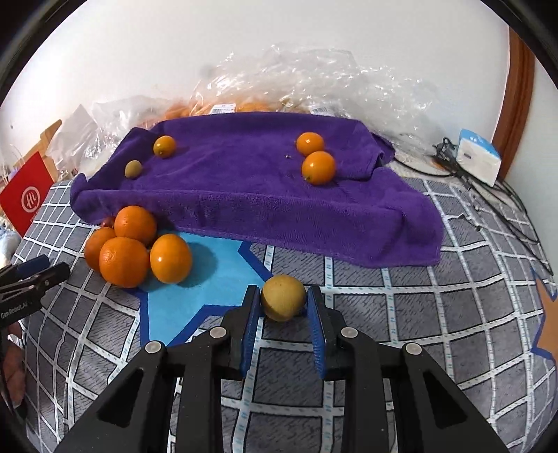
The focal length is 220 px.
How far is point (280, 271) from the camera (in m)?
0.145
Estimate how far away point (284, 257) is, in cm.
15.3
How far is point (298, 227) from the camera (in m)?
0.145
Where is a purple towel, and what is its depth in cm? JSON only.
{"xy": [233, 181], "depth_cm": 20.6}
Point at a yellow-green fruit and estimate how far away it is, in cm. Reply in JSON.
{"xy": [283, 294], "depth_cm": 10.6}
